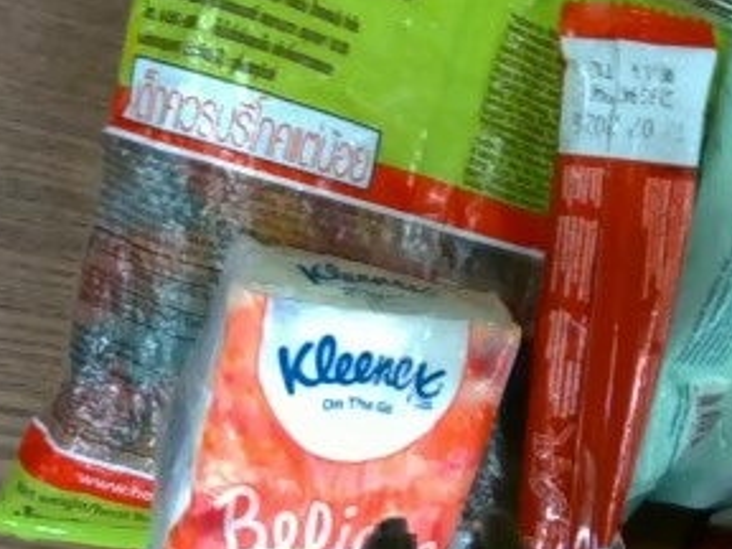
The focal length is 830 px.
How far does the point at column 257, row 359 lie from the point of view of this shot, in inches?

5.3

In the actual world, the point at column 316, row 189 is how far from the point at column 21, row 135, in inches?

2.5

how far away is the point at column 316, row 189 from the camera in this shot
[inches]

6.4

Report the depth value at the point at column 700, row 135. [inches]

6.6

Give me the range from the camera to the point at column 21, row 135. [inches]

6.9

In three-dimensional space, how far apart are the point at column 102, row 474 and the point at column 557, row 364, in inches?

3.8

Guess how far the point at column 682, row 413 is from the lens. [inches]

7.3

